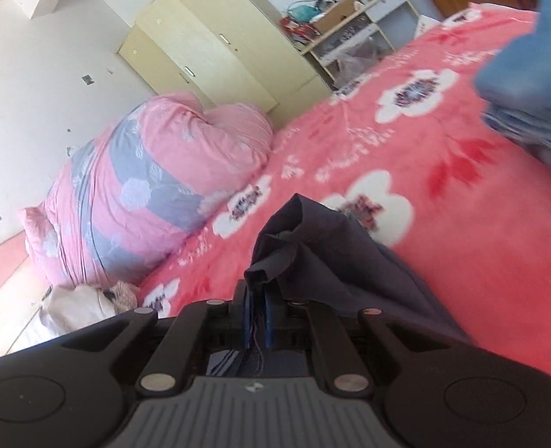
How far off is the point at 144,175 from whoever took this picture? Report lengths in millimetres. Roughly is fine.

949

depth from camera for the point at 57,161
Report lengths in millimetres. Roughly is fine.

1462

Of the two, the point at 304,139 and the point at 261,145, which one is farther back?

point at 261,145

Are the camera and the point at 61,184 separated by more than 680mm? Write 1 for yes and 0 for no.

1

